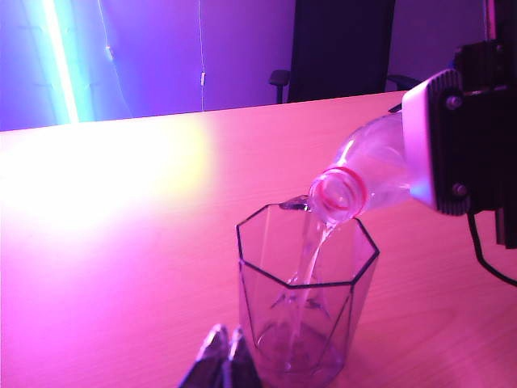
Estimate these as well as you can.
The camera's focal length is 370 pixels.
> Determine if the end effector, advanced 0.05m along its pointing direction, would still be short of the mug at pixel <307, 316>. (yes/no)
yes
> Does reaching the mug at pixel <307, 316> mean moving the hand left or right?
Right!
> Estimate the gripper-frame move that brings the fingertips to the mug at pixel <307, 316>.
Right 0.030m, down 0.067m, forward 0.071m
